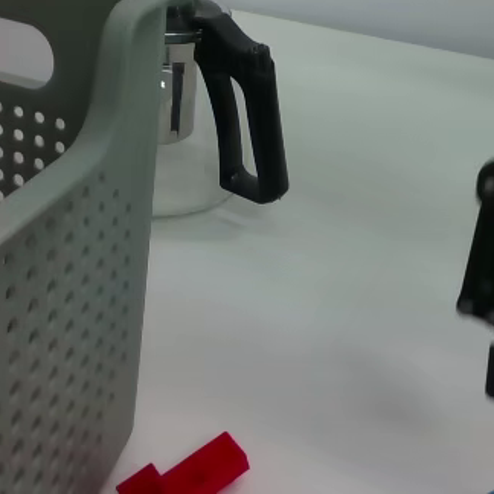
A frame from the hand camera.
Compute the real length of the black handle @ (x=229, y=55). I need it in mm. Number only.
110
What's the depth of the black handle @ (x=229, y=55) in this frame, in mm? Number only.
502
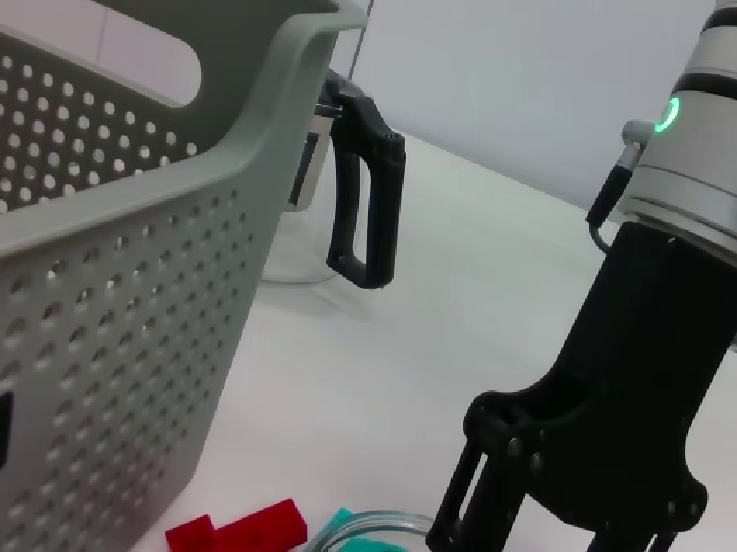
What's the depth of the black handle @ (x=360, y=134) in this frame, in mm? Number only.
472
